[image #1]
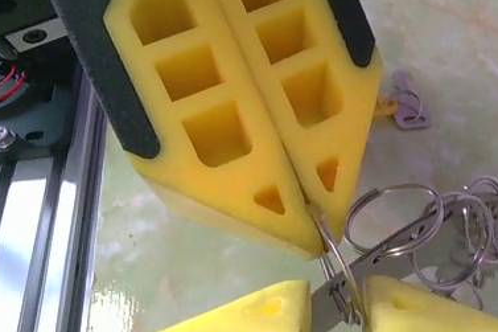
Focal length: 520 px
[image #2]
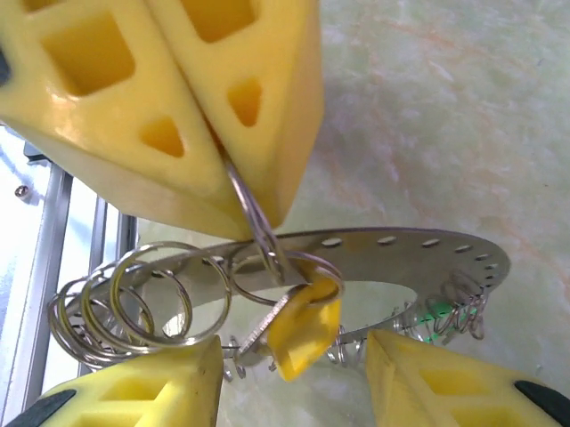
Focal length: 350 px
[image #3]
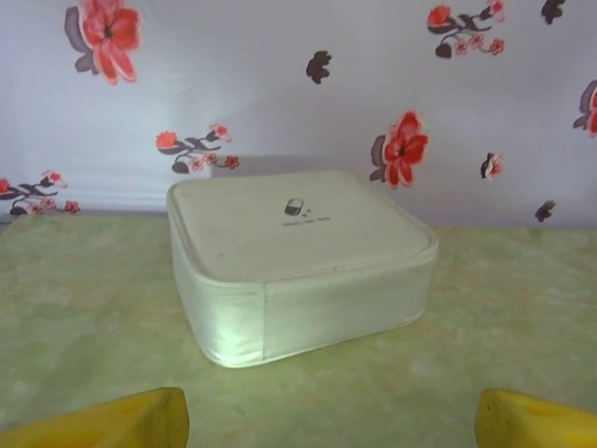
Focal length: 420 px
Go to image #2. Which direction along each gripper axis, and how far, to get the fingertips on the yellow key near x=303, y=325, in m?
0.002 to the right; 0.012 up; 0.003 back
